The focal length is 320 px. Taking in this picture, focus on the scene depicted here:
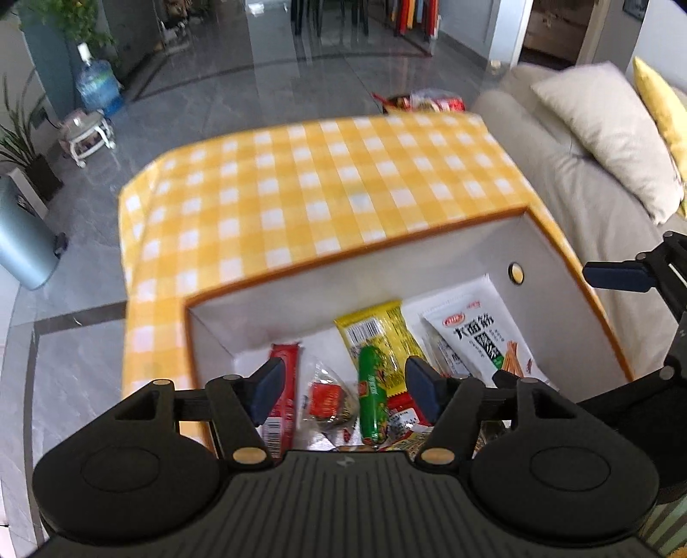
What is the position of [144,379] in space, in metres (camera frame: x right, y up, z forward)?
(-0.207, -0.095, 0.273)

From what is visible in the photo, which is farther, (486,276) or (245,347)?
(486,276)

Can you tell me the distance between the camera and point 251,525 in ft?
0.134

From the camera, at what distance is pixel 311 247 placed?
0.361 m

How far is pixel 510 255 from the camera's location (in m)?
0.291

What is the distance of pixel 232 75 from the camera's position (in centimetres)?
158.5

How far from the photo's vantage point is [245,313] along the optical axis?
9.37 inches

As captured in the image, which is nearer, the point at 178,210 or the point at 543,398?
the point at 543,398

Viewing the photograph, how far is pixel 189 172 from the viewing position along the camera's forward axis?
1.434 feet

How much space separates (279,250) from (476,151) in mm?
366

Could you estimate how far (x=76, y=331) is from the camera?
0.719 metres

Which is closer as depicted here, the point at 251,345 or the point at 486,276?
the point at 251,345

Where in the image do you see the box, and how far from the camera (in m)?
(301, 288), 0.235 m

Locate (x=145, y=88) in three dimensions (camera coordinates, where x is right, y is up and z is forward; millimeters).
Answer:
(-1430, 1423, 1625)

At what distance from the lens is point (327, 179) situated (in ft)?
1.384

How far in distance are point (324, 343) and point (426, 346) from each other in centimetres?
9.8

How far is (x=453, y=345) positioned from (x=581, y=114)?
0.594 metres

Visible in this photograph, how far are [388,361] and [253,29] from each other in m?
3.316
